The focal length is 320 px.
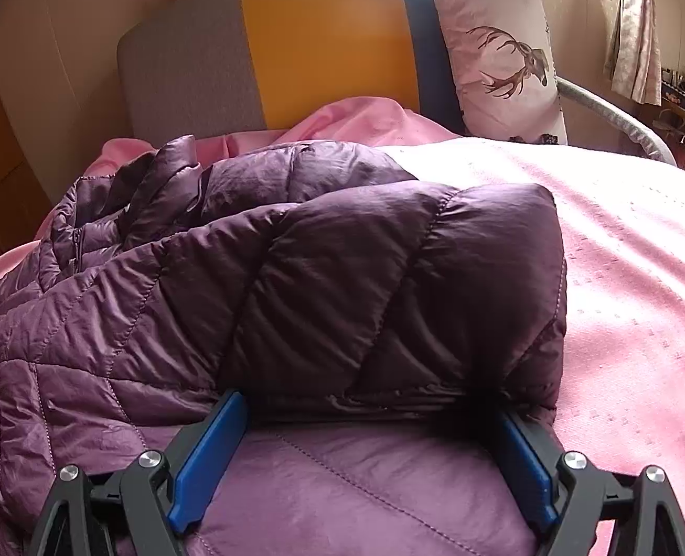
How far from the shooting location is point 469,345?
0.085m

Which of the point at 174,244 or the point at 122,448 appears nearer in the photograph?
the point at 122,448

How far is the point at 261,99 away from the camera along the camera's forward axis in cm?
63.9

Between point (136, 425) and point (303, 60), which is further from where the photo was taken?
point (303, 60)

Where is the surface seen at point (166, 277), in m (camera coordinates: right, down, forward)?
(-0.071, -0.002, 0.115)

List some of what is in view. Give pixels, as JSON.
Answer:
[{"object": "pink bedspread", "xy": [675, 301]}]

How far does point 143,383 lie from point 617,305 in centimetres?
21.4

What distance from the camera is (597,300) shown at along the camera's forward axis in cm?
11.7

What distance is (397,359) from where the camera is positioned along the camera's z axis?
90mm

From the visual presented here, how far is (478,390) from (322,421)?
52mm

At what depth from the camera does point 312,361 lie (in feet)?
0.316

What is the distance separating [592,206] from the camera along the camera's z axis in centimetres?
16.0

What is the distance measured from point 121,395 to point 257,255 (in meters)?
0.079

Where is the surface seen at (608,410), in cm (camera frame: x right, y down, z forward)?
(10.4, 4.9, 8.4)

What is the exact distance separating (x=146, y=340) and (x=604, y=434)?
0.599ft

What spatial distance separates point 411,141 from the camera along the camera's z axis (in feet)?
1.772

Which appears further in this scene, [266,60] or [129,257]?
[266,60]

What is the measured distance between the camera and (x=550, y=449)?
61 millimetres
